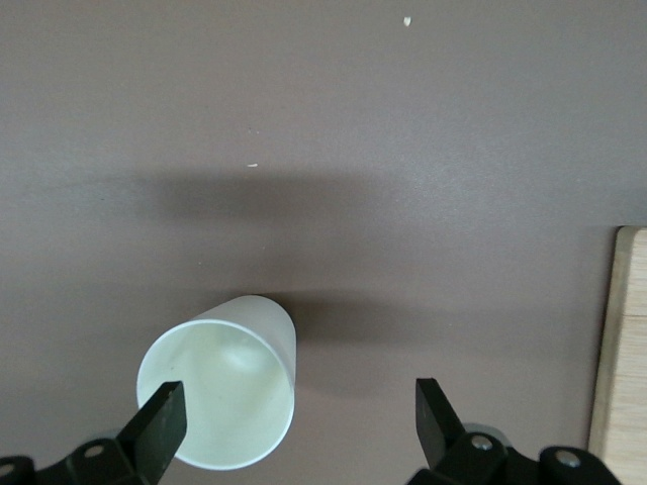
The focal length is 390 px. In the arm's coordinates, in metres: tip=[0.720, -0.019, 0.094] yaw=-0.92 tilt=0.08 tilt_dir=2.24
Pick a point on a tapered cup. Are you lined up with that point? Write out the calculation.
Tapered cup: at (225, 394)
Going straight down, the gripper lands at: (319, 316)
Gap right in the image ≈ -0.053 m
Gap up in the image ≈ -0.039 m
Image right, in the arm's axes = (cos(yaw), sin(yaw)) = (cos(-0.92), sin(-0.92)) = (0.606, -0.796)
Image up, in the arm's axes = (-sin(yaw), cos(yaw)) = (0.796, 0.606)
Move = gap right * image right + gap up * image up = -0.053 * (0.606, -0.796) + (-0.039) * (0.796, 0.606) = (-0.063, 0.019) m
New position = tip + move = (0.720, -0.019) + (-0.063, 0.019) = (0.657, 0.000) m
Length of the move = sqrt((-0.063)^2 + 0.019^2) = 0.066 m
Lined up (within 0.02 m)? 0.066 >= 0.02, so no
